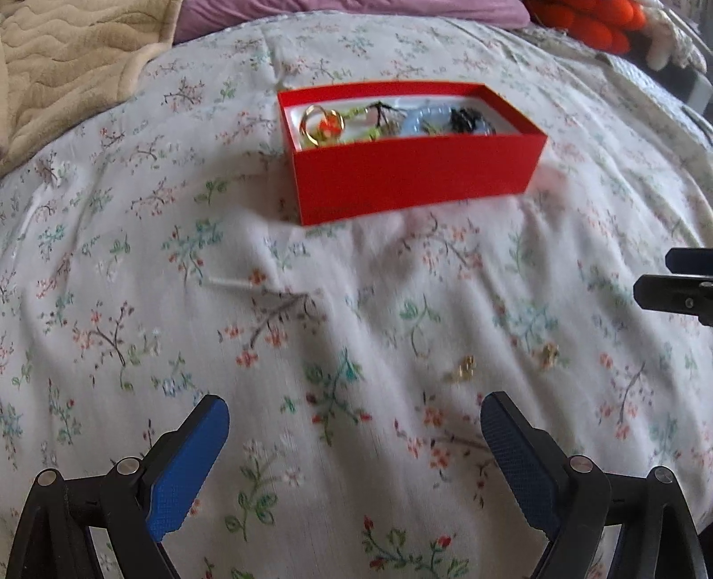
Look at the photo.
1. The red box seen at [414, 169] is less than 40 centimetres from camera, true?
yep
2. For my depth test, please say which of the floral bedspread seen at [356, 311] and pixel [310, 460] is the farther object.
the floral bedspread seen at [356, 311]
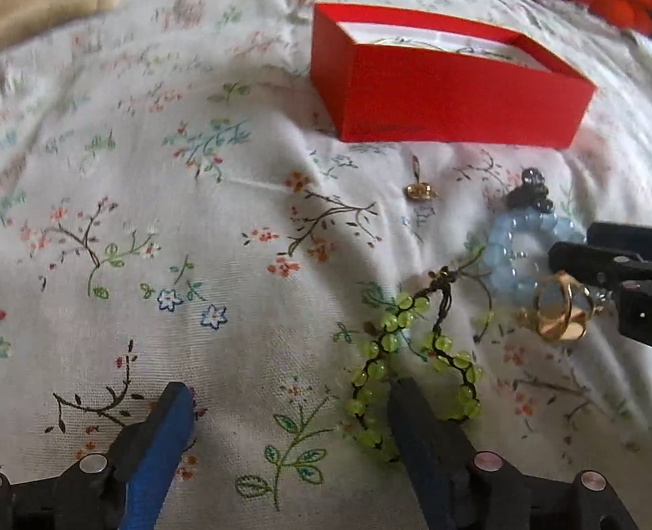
3. The red box seen at [448, 92] is less than 40 centimetres from camera, true?
yep
4. For my depth test, please say which of pixel [82, 473] and pixel [398, 10] is the farther object.
pixel [398, 10]
